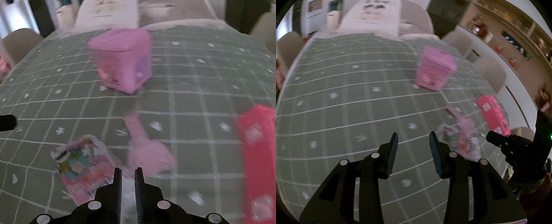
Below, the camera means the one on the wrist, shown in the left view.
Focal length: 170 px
More than 0.3 meters between the camera and the lighter pink lidded box at x=124, y=59? (yes/no) No.
How far into the scene is the colourful printed wrapper at x=83, y=163, counting from the camera in m? Roughly is fine. 0.17 meters.
distance from camera to the white printed bag at x=113, y=3 in m? Roughly is fine. 0.53 meters.
